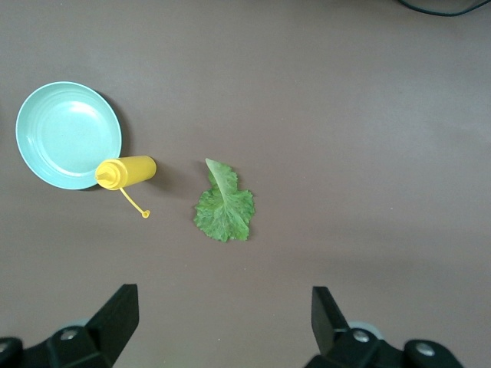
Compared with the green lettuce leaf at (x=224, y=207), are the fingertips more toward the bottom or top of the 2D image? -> Bottom
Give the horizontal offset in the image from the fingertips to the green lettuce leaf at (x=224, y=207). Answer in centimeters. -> Left by 2.9 cm
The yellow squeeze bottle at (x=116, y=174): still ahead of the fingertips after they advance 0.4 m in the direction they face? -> No
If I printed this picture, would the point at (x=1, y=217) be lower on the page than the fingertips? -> No
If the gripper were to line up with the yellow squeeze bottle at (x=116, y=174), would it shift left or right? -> Left
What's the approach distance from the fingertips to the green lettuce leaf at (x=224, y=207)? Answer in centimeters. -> About 40.2 cm
